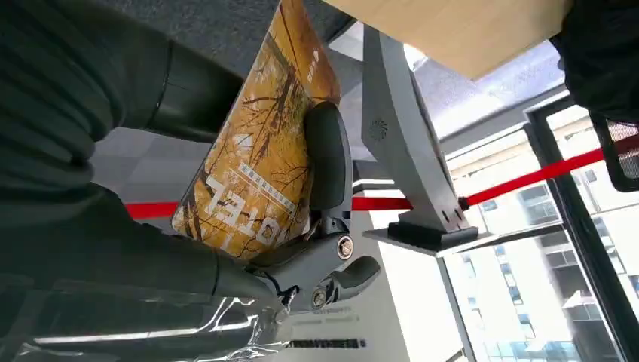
Looking at point column 447, row 210 and point column 495, row 124, the camera sits closer to point column 447, row 210.
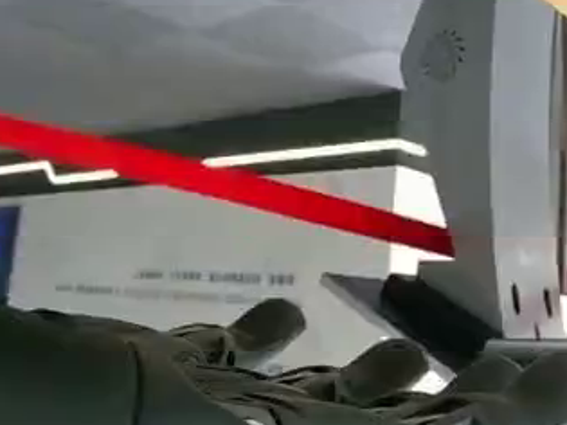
Looking at point column 139, row 296 and point column 265, row 251, the camera sits closer to point column 265, row 251.
